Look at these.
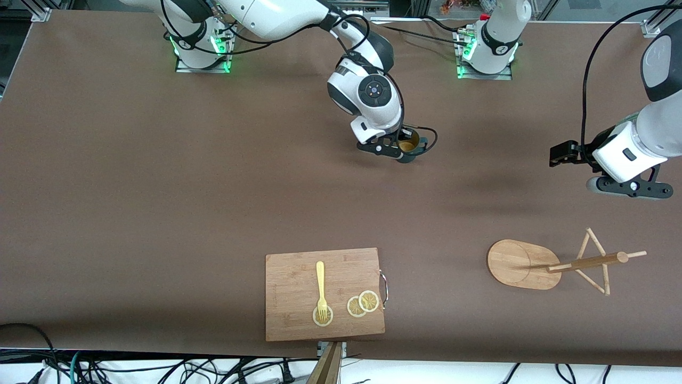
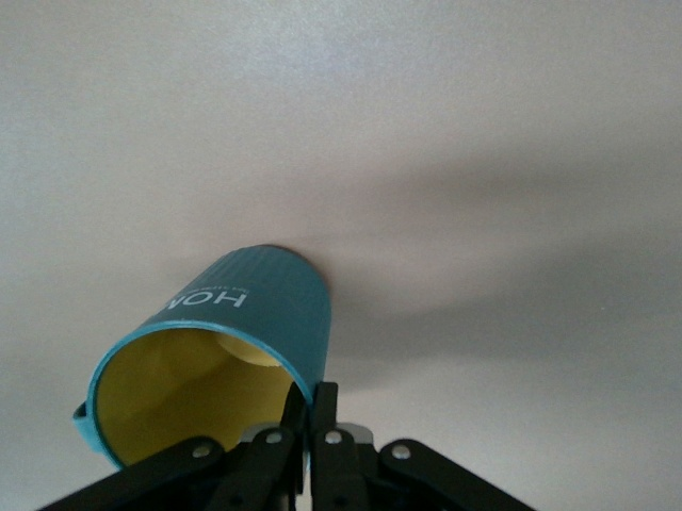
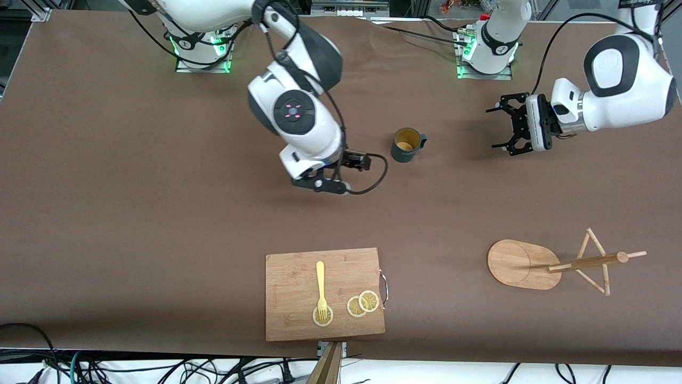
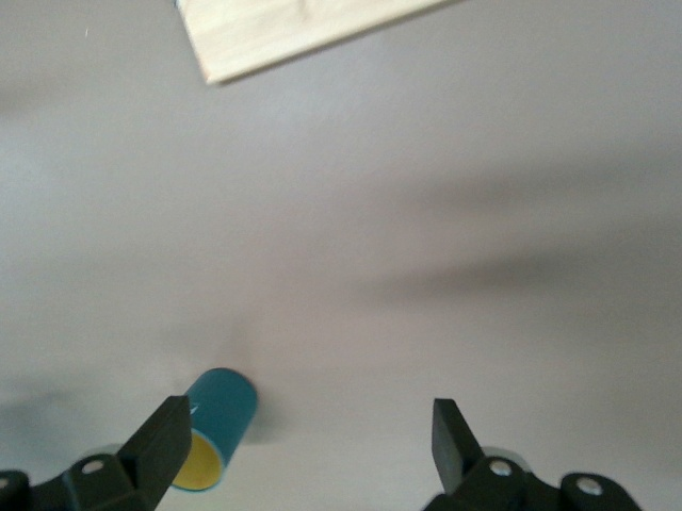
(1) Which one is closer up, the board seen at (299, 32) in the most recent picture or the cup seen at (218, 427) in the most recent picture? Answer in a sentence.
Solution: It looks like the board is nearer.
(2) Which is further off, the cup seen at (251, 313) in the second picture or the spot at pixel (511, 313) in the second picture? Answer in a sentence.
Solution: The spot at pixel (511, 313) in the second picture is further.
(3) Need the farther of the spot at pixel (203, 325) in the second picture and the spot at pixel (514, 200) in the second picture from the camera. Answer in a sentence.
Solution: The farther one is the spot at pixel (514, 200) in the second picture.
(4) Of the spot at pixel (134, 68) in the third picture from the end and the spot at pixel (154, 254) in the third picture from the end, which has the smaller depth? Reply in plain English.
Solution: Going with the spot at pixel (134, 68) in the third picture from the end.
